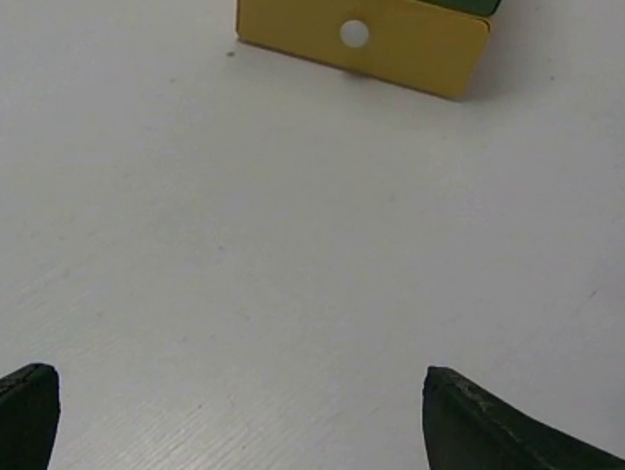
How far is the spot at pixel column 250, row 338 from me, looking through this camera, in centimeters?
approx. 40 centimetres

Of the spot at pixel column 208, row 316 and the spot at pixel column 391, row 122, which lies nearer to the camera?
the spot at pixel column 208, row 316

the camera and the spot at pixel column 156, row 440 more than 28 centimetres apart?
yes

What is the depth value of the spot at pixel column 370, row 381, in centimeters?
approx. 40 centimetres

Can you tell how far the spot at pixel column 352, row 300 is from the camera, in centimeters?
approx. 43 centimetres

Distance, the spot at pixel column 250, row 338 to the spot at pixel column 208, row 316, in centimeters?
approx. 3 centimetres

